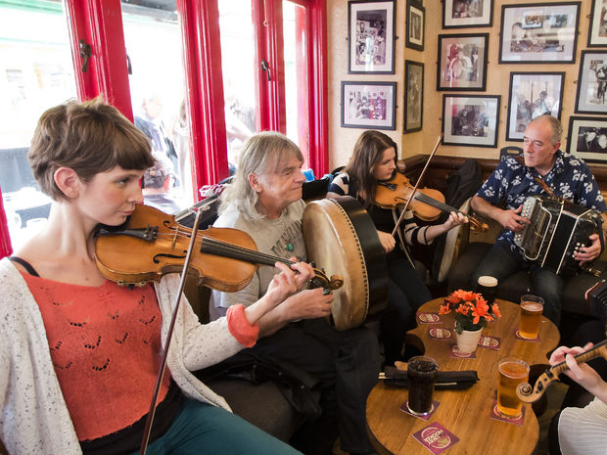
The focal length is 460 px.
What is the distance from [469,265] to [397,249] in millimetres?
597

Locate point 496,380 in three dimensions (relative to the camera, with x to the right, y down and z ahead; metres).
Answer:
(0.75, 0.59, 1.71)

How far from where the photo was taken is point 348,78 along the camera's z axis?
392cm

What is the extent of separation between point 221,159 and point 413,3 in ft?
6.90

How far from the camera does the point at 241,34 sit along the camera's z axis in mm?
3234

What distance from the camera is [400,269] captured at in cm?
290

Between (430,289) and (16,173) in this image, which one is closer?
(16,173)

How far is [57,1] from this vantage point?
2.21 meters

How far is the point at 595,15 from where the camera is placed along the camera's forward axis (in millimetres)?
3311

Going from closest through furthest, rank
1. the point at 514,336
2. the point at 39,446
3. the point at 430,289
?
the point at 39,446 → the point at 514,336 → the point at 430,289

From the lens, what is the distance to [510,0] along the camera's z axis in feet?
11.9

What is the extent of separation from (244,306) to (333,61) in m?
2.80

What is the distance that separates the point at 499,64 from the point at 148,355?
3.66 m

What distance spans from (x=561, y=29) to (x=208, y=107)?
2863 mm

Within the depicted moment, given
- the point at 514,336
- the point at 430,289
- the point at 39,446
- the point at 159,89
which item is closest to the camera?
the point at 39,446

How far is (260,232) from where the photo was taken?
7.06 ft

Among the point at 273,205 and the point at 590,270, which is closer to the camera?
the point at 273,205

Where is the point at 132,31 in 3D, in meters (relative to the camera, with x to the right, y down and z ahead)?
(-0.85, -1.00, 2.51)

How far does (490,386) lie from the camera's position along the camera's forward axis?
1.68 meters

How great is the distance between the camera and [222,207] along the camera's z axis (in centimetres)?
225

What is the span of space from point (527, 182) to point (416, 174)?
1.25m

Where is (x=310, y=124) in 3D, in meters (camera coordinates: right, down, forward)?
(0.08, -0.89, 4.01)

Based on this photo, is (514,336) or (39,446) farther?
(514,336)
